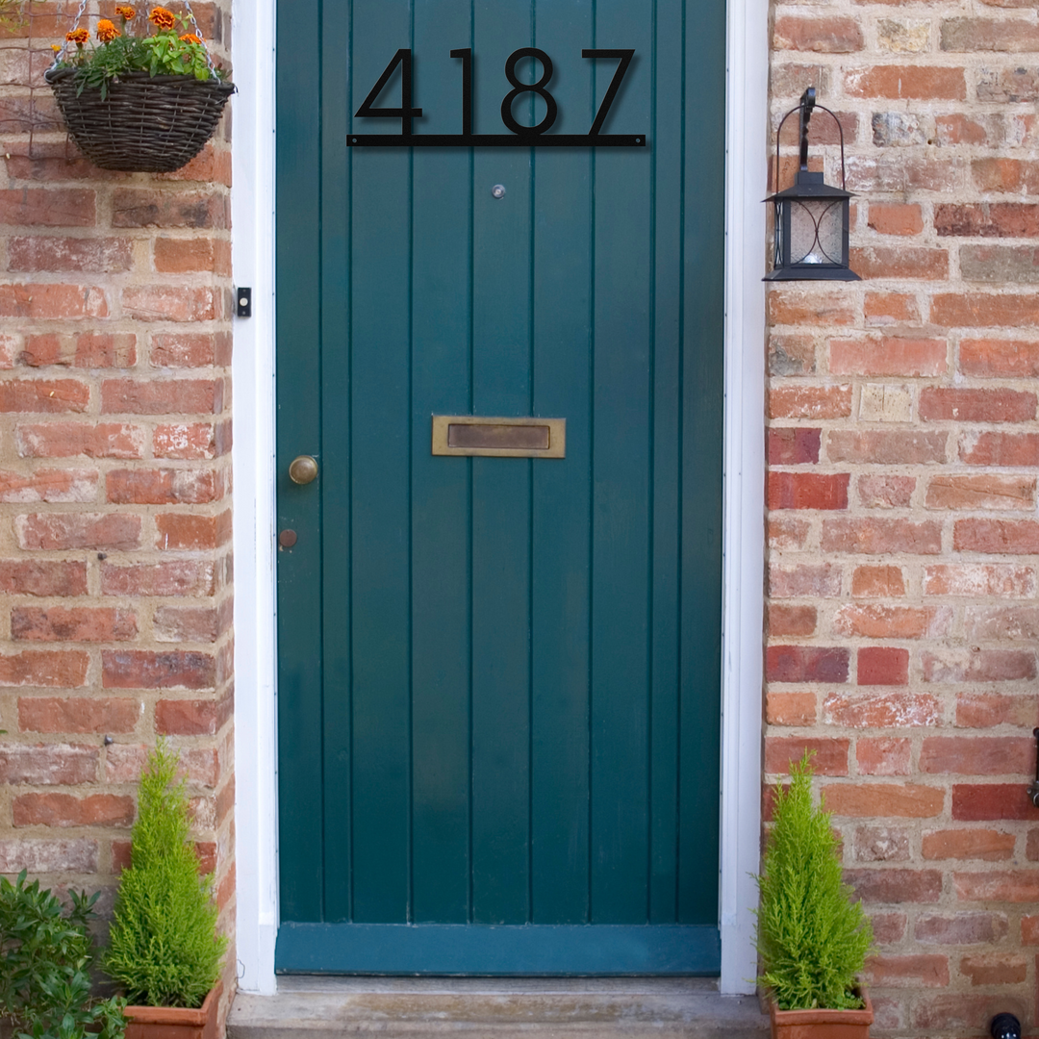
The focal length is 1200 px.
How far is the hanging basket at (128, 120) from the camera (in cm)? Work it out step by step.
Edge pixels: (45, 79), (234, 89)
Real size ~ 33.3 cm
Size in the image = sqrt((234 - 45)**2 + (89 - 79)**2) = 189 px
Depth = focal length * real size / size in the image = 1200 * 33.3 / 189 = 211.4 cm
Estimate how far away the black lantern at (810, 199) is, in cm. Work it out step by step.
Edge pixels: (809, 87), (812, 280)
Real size ~ 35.0 cm
Size in the image = sqrt((812 - 809)**2 + (280 - 87)**2) = 193 px
Depth = focal length * real size / size in the image = 1200 * 35.0 / 193 = 217.6 cm
